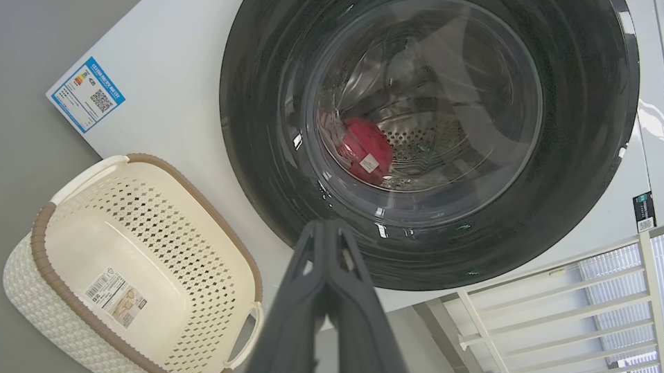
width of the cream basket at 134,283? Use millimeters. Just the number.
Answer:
269
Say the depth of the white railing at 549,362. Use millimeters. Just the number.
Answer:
1419
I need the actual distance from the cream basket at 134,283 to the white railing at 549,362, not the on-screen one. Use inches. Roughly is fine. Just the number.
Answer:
66
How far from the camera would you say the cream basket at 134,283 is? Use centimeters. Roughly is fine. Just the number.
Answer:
47
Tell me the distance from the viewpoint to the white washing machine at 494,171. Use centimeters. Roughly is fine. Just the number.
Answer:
44
